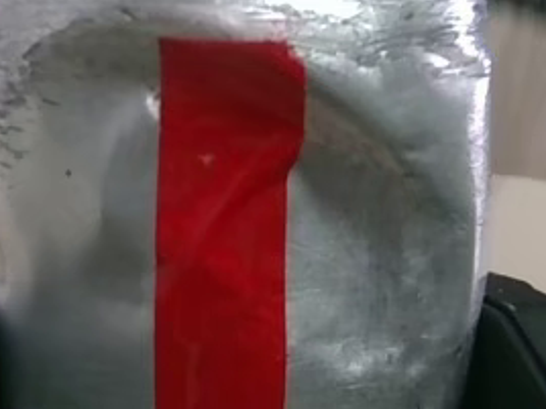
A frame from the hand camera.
The z-distance from the camera to pixel (373,135) is 67 mm.
The distance between the lens and pixel (394,391) is 73 mm.
Along the camera's viewing axis, pixel (359,377) is 71 mm out.
Pixel (388,23) appears at a camera distance of 67 mm.
The distance from the camera to pixel (308,110) is 65 mm.
The distance from the camera to pixel (43,277) is 70 mm.
